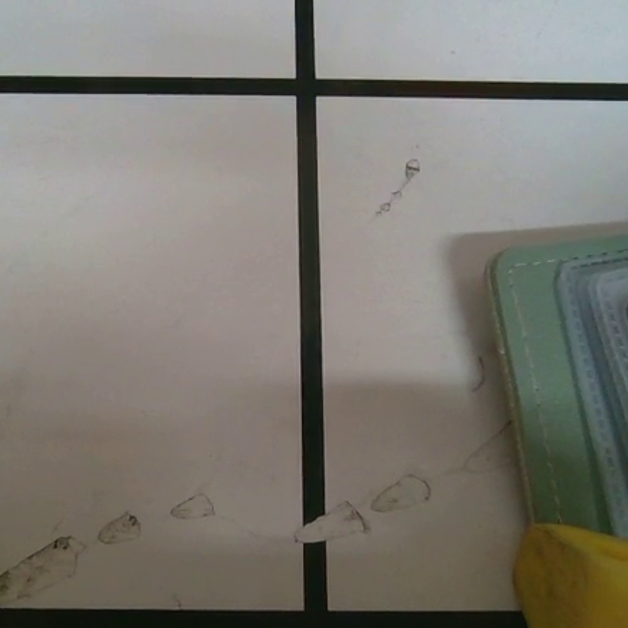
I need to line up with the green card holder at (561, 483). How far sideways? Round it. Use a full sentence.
The horizontal offset in the image from the tool tip to the green card holder at (561, 483) is 0.05 metres to the right.
